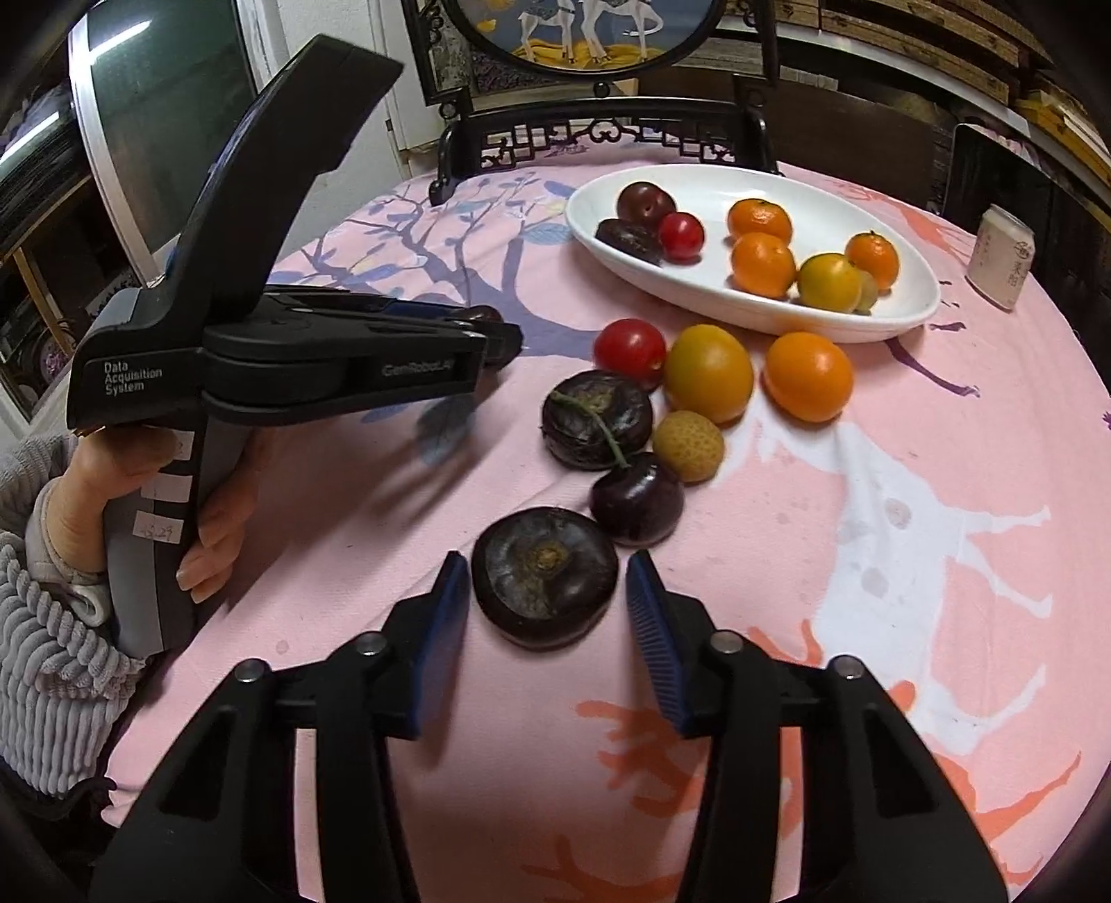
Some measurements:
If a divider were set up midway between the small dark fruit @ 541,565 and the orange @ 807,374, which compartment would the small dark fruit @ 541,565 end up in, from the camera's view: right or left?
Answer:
Left.
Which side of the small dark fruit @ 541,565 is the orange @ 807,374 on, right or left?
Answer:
Right.
